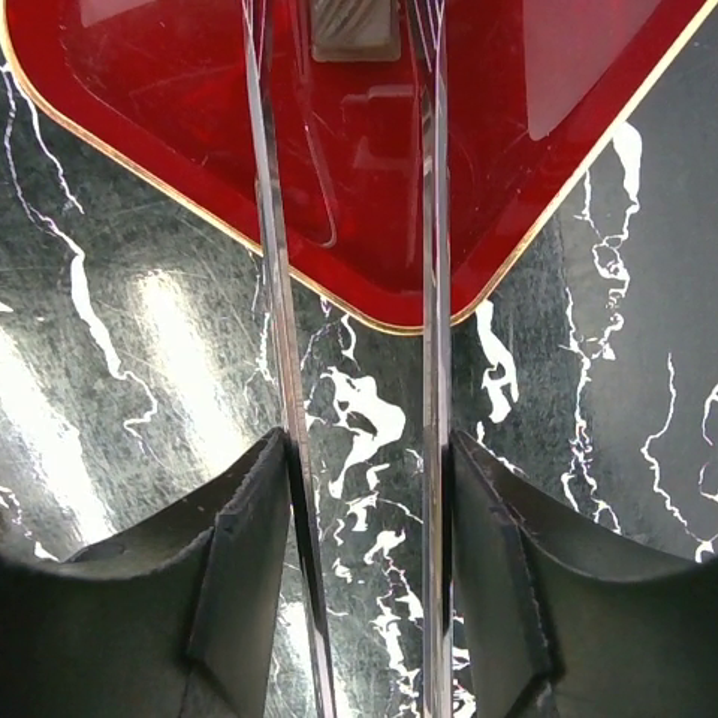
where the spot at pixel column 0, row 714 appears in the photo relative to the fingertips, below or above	Below.
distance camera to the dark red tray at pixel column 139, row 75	0.185 meters.
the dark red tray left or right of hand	Left.
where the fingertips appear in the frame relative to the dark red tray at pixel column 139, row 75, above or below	Below.
